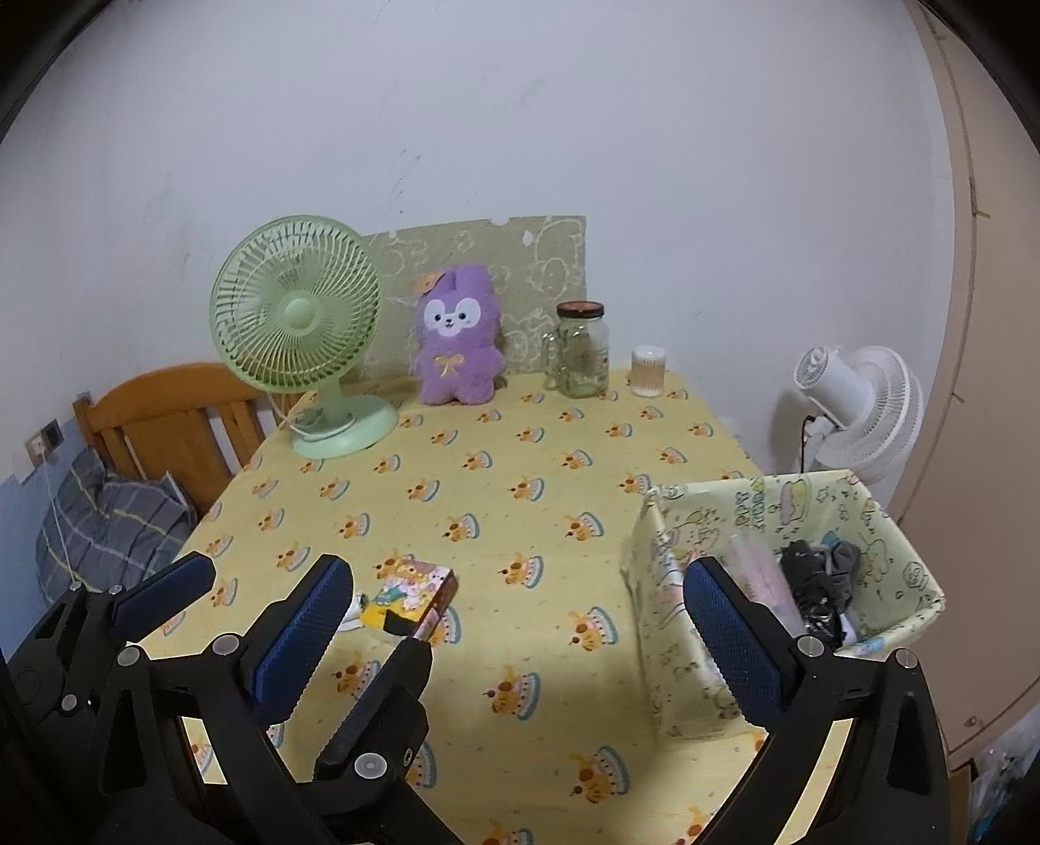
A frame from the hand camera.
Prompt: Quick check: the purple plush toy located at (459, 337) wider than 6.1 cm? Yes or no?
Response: Yes

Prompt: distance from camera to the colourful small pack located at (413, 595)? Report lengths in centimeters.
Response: 28.7

